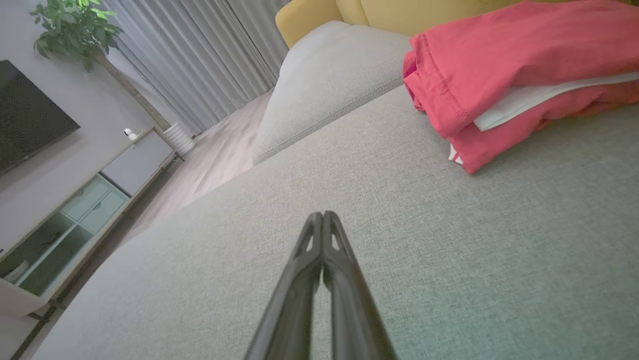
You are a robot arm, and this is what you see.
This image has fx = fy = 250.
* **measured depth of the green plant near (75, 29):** 2.264 metres
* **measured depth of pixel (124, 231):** 2.082 metres
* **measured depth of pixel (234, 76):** 3.428 metres
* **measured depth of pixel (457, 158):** 0.200 metres
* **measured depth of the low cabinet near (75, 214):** 1.708 metres
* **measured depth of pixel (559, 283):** 0.121 metres
